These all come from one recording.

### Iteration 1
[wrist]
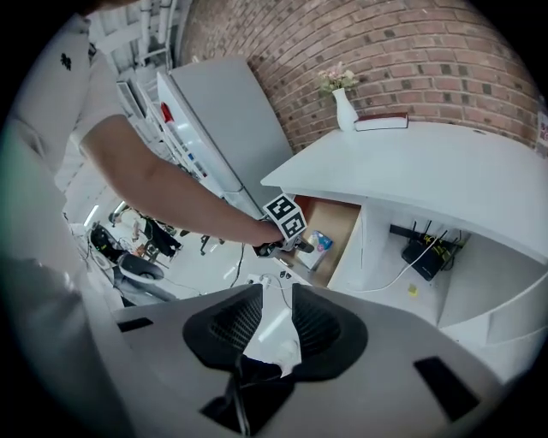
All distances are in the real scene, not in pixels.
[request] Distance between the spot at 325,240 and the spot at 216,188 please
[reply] Around 47.3 in
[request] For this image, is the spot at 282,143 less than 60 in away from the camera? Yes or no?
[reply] Yes

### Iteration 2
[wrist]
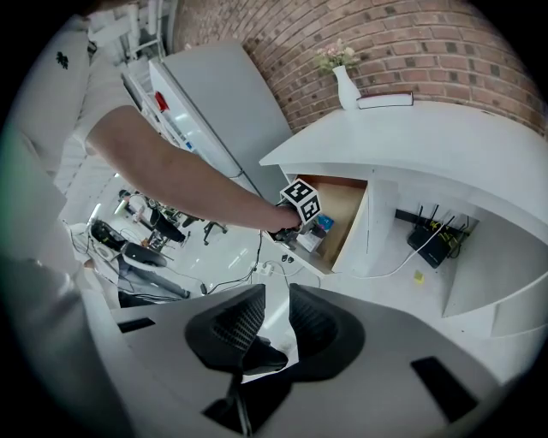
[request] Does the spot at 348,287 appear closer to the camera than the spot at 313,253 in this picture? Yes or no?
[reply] No
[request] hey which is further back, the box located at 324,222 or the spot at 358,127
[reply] The box located at 324,222
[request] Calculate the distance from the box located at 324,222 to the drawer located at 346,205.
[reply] Around 4.0 in
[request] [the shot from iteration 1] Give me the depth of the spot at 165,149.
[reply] Around 146.8 in
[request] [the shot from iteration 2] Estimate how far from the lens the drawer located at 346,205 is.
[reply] Around 17.1 in
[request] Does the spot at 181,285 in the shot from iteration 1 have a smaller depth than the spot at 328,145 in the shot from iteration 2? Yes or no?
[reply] No
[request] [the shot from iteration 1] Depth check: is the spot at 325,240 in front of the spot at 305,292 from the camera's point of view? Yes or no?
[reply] No
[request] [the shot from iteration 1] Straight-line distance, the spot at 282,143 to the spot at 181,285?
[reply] Around 87.9 in
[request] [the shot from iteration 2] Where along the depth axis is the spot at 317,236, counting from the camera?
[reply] Around 15.2 in
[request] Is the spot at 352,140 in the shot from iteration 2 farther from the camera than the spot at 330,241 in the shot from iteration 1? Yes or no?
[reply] No
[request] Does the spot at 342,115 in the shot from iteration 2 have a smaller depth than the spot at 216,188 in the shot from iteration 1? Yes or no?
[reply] Yes
